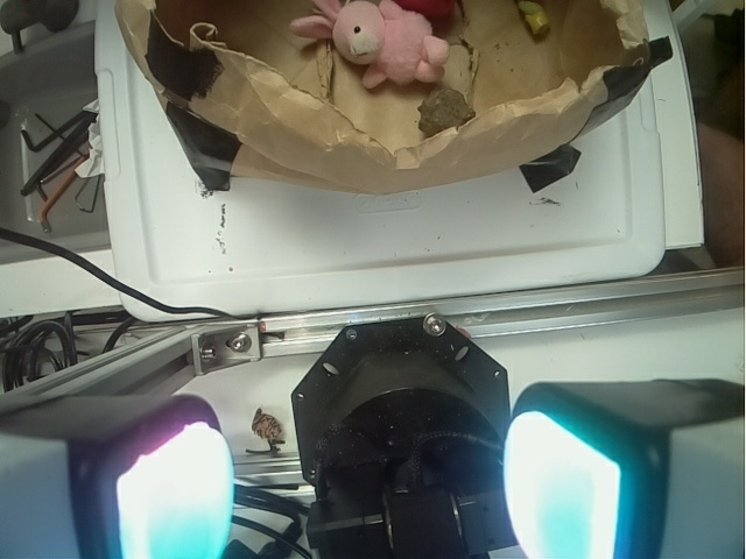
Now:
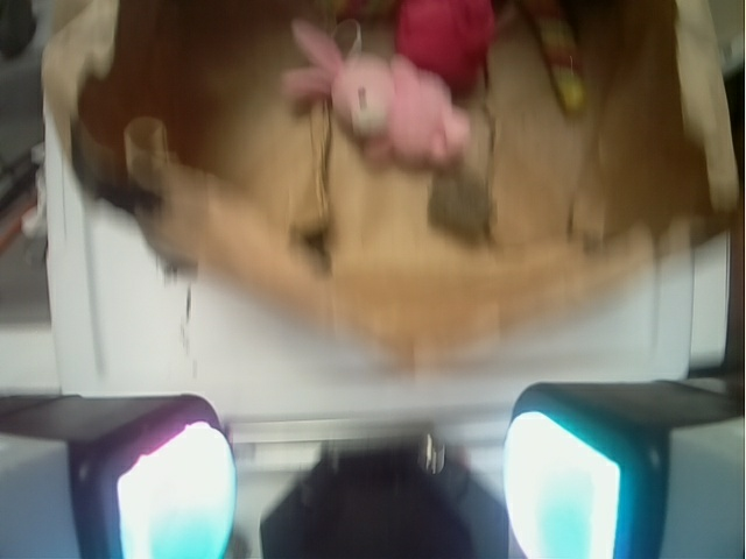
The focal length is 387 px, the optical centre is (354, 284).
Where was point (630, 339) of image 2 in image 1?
[607, 231]
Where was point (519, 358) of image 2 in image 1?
[507, 248]
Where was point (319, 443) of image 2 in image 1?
[339, 327]
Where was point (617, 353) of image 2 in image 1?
[595, 243]
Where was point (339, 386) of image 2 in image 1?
[354, 278]
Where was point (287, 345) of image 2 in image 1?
[308, 245]
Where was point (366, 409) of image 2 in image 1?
[377, 297]
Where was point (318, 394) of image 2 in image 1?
[336, 285]
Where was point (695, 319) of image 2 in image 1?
[668, 214]
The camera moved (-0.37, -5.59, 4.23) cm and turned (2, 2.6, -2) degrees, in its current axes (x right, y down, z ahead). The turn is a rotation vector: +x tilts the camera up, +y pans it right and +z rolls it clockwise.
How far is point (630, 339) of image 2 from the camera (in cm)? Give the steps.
Match in image 1: (607, 231)
Lens distortion: too large to triangulate
Depth by eye ≈ 22.8 cm
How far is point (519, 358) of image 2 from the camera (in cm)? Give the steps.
Match in image 1: (507, 248)
Lens distortion: small
With the camera's turn undone = (507, 248) rotated by (-2, -2.6, 2) degrees = (488, 267)
Shift in y = 267 - 358 = -91 px
Pixels from centre = 267 - 284 = -17 px
Depth = (focal length · move down - pixels from centre · move ahead) / shift = (387 · (-5.59) - (-17) · 4.23) / (-91) = (-2163.33 - (-71.91)) / (-91) = -2091.42 / (-91) = 23.0 cm
